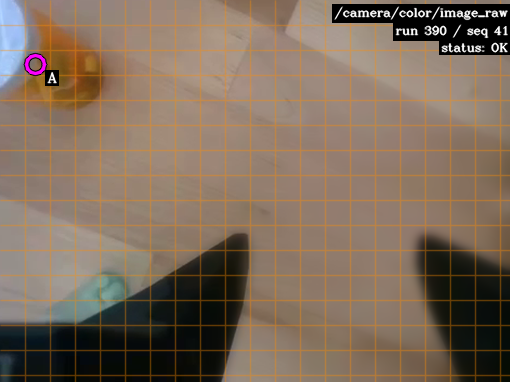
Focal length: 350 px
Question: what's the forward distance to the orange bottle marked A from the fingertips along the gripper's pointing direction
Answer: about 1.5 in

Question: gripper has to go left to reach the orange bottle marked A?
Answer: yes

